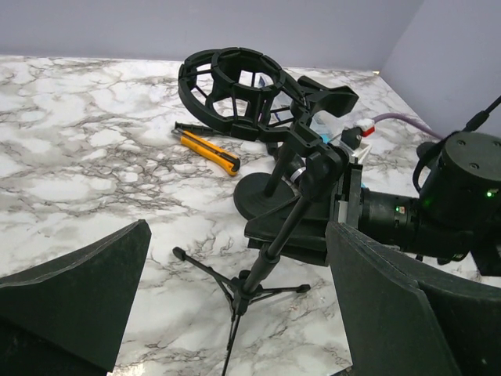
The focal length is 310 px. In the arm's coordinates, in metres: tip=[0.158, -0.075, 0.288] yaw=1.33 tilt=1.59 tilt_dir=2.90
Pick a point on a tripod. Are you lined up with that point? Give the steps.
Tripod: at (327, 160)
Where the gripper would land if lowered vertically: (187, 361)
Gap right in the image ≈ 0.053 m
Gap up in the image ≈ 0.054 m
Image right, in the arm's axes = (cos(yaw), sin(yaw)) = (cos(1.33), sin(1.33)) = (0.238, 0.971)
Image up, in the arm's axes = (-sin(yaw), cos(yaw)) = (-0.971, 0.238)
Move = gap right × image right + gap up × image up = 0.053 × (0.238, 0.971) + 0.054 × (-0.971, 0.238) = (-0.040, 0.064) m
Goal = tip + move = (0.158, -0.075) + (-0.040, 0.064) = (0.118, -0.011) m
Length of the move = √((-0.040)² + 0.064²) = 0.075 m
Lined up (within 0.02 m)? 0.075 ≥ 0.02, so no
